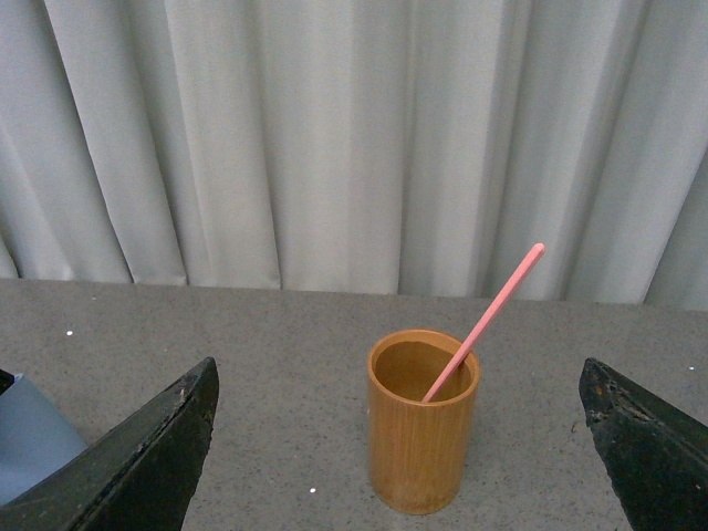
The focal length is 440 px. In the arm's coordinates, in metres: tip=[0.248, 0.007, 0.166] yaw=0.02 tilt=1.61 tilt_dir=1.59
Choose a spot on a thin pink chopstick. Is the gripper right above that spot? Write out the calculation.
Thin pink chopstick: pixel (537, 251)
Going straight down, the gripper lands: below the picture
Error right in the picture ≈ 0.112 m
Error up in the picture ≈ 0.186 m
Picture right, in the arm's axes = (cos(yaw), sin(yaw)) = (cos(0.02), sin(0.02)) = (1.000, 0.020)
Picture up, in the arm's axes = (-sin(yaw), cos(yaw)) = (-0.020, 1.000)
Move = error right × picture right + error up × picture up = 0.112 × (1.000, 0.020) + 0.186 × (-0.020, 1.000) = (0.108, 0.188) m
Goal = tip + move = (0.248, 0.007) + (0.108, 0.188) = (0.356, 0.195) m
Length of the move = √(0.108² + 0.188²) = 0.217 m
Lined up (within 0.02 m)? 0.217 ≥ 0.02, so no
